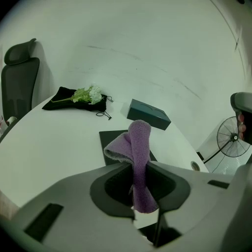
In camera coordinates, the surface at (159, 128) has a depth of forty centimetres.
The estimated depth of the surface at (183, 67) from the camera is thirty-six centimetres.
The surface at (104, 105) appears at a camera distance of thirty-five centimetres.
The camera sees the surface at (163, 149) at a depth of twenty-eight centimetres.
